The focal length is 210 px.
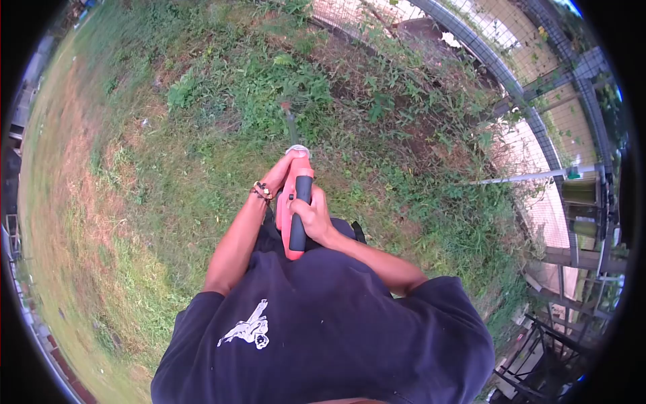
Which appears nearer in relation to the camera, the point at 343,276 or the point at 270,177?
the point at 343,276

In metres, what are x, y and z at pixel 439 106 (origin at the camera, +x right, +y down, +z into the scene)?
(0.623, -0.454, 0.854)

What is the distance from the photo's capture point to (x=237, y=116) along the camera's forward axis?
1261 mm

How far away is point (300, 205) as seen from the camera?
0.334 metres

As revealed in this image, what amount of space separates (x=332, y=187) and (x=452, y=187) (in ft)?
2.540

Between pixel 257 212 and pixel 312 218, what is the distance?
14.3 centimetres

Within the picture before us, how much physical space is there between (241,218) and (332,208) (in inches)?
38.90

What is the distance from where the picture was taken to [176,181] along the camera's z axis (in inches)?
49.09

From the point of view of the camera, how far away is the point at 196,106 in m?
1.212

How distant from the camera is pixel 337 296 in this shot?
0.236m

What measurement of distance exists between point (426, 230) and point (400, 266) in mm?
1149

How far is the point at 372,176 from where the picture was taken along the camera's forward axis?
4.431ft

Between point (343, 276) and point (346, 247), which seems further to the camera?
point (346, 247)

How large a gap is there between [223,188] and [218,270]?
1.031 m

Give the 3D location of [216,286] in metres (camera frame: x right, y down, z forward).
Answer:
(-0.179, 0.162, 0.312)

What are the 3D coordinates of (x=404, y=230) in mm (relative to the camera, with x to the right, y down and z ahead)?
(616, 245, 1363)

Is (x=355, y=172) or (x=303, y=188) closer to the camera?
(x=303, y=188)

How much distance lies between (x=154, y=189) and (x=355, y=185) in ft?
4.975

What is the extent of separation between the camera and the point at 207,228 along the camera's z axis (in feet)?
4.156

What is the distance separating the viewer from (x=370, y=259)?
1.197 ft

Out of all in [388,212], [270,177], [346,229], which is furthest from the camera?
[388,212]

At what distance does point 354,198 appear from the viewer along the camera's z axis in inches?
52.78

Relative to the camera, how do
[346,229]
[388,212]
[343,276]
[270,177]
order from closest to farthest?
[343,276]
[270,177]
[346,229]
[388,212]
